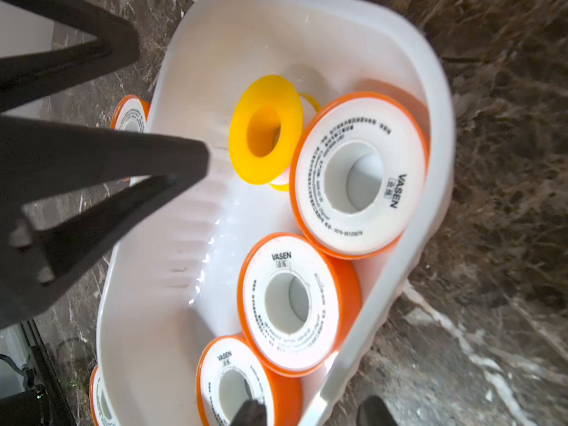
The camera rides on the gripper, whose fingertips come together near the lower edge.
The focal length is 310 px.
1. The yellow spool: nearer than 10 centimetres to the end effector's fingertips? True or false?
False
